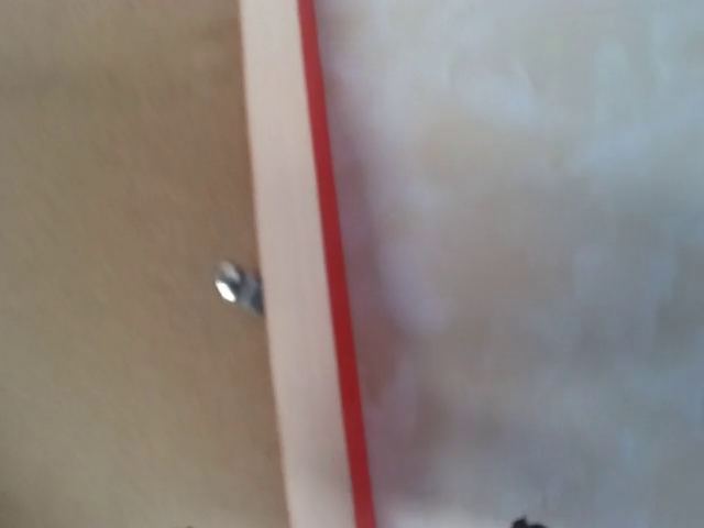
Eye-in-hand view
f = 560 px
Point (80, 293) has a depth from the camera of 163 millimeters.
Looking through the camera, the clip near (238, 288) is about 153 millimeters away.
The estimated distance from the clip near (238, 288) to point (592, 409) is 98 millimeters.
The distance between the lens and point (592, 409) is 130 millimeters.
Between point (215, 172) and point (439, 433), the one that comes first in depth is point (439, 433).
In camera coordinates, point (81, 501) has a depth of 159 millimeters.
